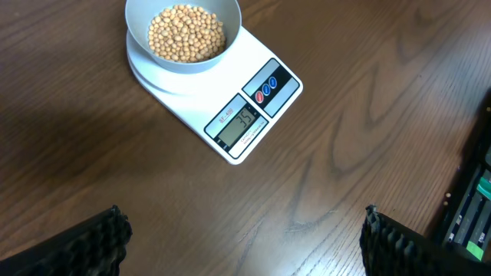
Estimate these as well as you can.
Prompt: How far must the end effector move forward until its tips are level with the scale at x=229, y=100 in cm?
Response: 23.1 centimeters.

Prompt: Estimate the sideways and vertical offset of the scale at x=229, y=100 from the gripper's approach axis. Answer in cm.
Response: 2.3 centimeters to the left / 2.4 centimeters down.

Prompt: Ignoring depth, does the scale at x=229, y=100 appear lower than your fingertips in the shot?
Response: No.

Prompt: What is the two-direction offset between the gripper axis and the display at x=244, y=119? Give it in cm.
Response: 0.3 centimeters to the left / 4.5 centimeters down.

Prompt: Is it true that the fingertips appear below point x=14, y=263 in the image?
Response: No.

